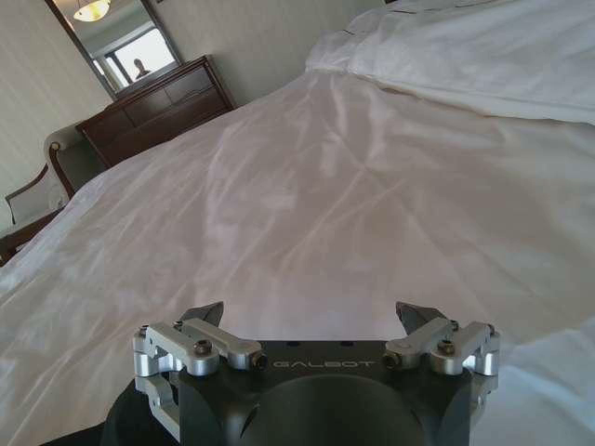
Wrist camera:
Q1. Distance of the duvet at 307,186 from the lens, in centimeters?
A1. 48.3 cm

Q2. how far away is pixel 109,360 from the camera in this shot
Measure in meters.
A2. 0.360 m

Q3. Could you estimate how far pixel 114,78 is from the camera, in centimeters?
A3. 309.6 cm

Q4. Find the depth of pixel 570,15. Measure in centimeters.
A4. 34.9 cm

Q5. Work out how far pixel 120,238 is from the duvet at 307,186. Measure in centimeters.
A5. 37.5 cm

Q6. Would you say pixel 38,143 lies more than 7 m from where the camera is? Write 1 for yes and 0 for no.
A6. 0

